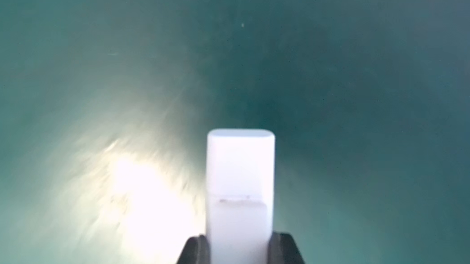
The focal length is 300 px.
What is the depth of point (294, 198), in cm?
13.2
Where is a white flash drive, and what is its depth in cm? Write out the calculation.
Location: (240, 154)
Edges: (206, 225), (272, 227)
Span in pixels = √((272 − 206)² + (227 − 225)²) = 66 px
Real span ≈ 1.8 cm
Distance = focal length × real span / span in pixels = 300 × 1.8 / 66 = 8.2 cm
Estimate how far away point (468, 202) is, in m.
0.135
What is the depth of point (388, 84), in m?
0.127
